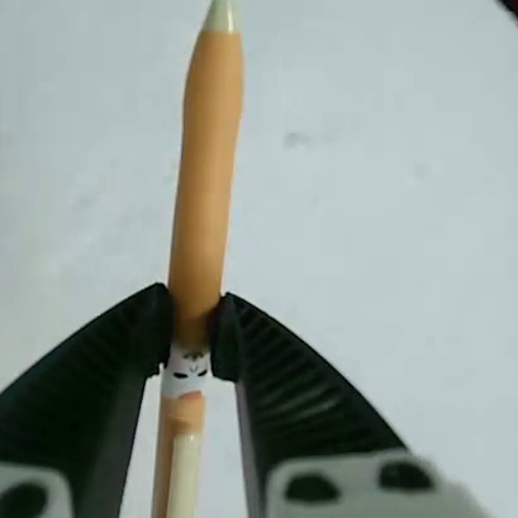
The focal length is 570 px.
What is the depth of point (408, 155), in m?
0.344
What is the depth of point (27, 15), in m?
0.234
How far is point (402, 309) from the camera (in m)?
0.341
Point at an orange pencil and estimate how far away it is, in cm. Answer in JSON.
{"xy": [214, 90], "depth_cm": 12.4}
